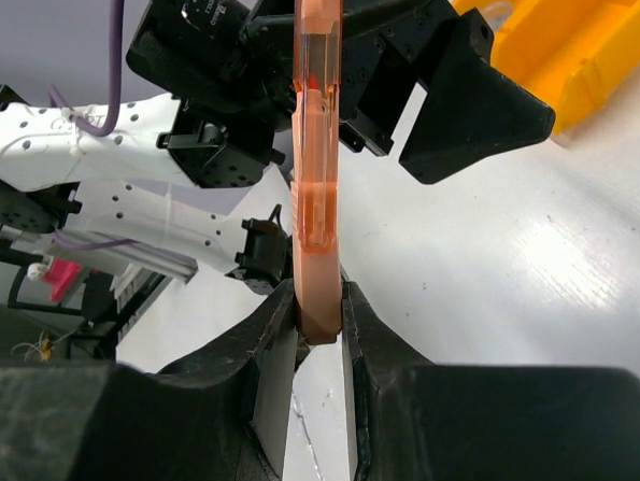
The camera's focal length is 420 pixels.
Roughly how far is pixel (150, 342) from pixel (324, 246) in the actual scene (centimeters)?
90.4 cm
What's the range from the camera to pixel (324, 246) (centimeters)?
12.0 cm
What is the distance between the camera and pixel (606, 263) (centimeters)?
38.8 cm
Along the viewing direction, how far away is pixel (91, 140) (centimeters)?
34.1 cm
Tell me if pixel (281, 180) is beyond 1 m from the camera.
no
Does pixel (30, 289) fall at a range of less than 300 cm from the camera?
yes
